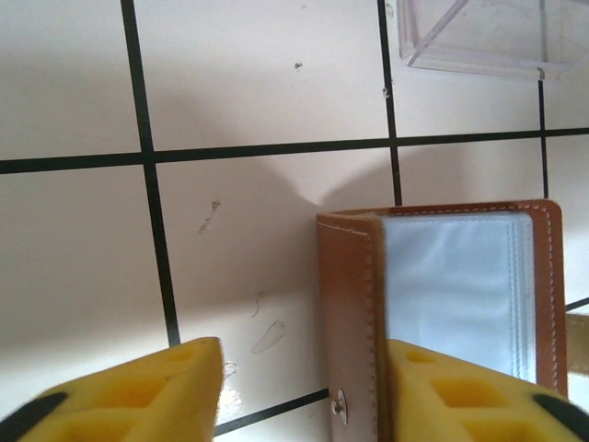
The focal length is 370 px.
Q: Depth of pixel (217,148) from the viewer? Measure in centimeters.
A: 12.9 cm
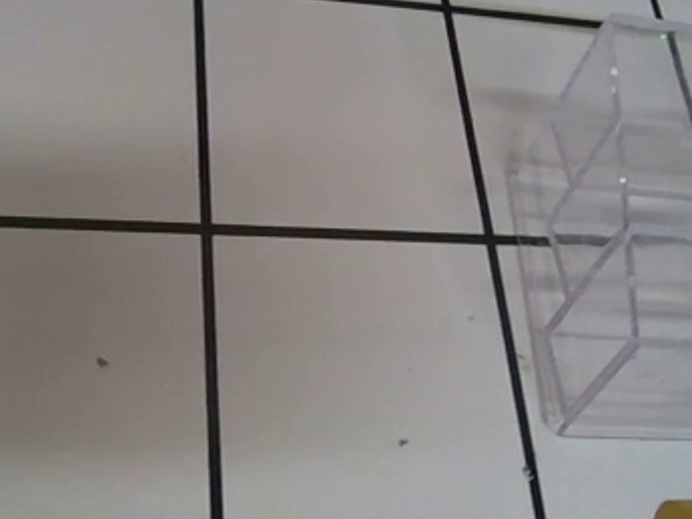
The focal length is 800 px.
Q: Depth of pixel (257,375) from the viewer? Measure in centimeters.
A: 23.9 cm
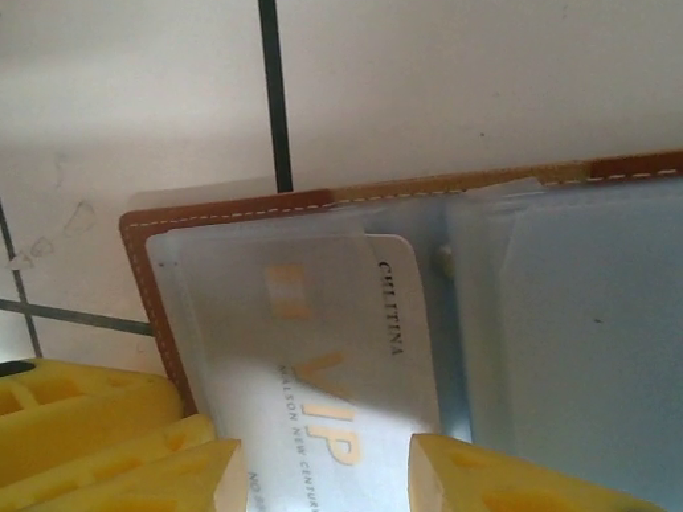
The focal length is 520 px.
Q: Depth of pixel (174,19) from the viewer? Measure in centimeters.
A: 10.7 cm
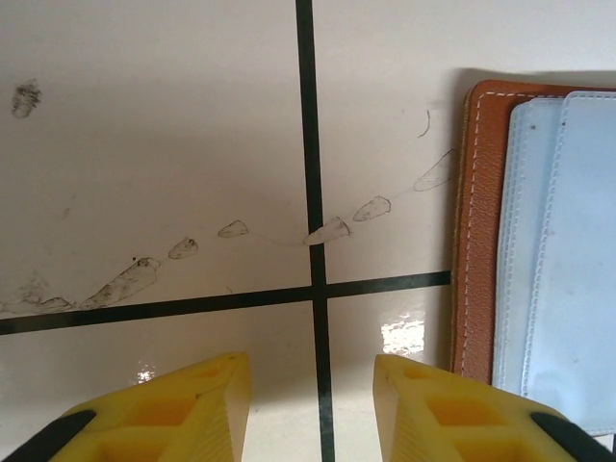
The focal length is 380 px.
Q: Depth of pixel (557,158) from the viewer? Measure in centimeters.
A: 10.0 cm
